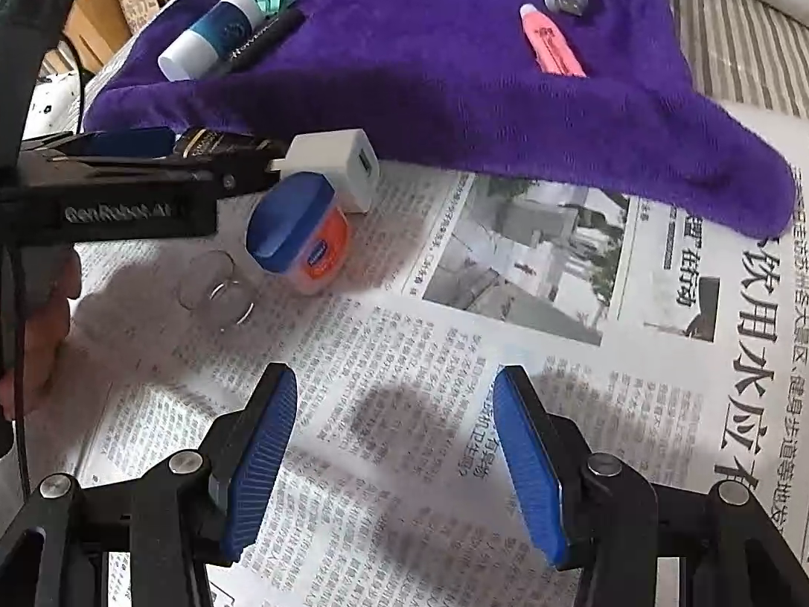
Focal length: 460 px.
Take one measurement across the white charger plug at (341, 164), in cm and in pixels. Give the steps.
Physical size ≈ 3.8 cm
Opposite edges: (295, 138), (377, 184)
Size in pixels = √((377 − 295)² + (184 − 138)²) = 94 px
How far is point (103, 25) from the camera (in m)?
0.72
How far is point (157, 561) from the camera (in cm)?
5.0
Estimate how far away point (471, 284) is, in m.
0.15
